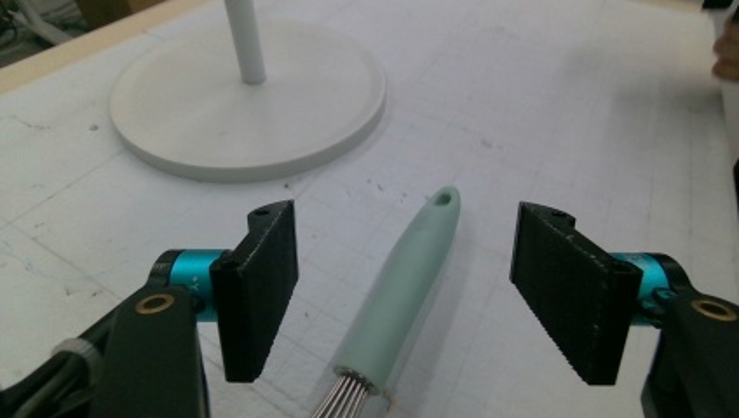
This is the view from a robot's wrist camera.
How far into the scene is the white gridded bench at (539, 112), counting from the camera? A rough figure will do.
Close to 31 cm.
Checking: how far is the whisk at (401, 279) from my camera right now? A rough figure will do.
Somewhere near 17 cm.
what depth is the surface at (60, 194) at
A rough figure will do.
Maybe 23 cm.
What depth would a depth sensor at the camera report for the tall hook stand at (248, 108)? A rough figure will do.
27 cm, roughly.
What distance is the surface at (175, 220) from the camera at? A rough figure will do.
Close to 22 cm.
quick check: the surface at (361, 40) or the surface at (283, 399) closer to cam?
That would be the surface at (283, 399).
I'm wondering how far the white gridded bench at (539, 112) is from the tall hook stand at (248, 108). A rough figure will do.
23 cm or so.
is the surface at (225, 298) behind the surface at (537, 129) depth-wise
no
